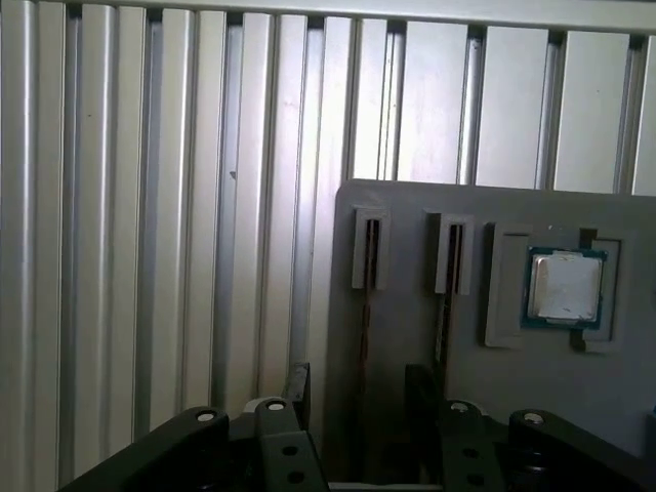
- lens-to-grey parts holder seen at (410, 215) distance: 19.2 centimeters
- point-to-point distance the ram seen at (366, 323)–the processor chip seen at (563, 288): 9.1 centimeters
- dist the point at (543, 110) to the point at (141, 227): 20.6 centimeters
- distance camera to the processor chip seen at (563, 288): 18.2 centimeters
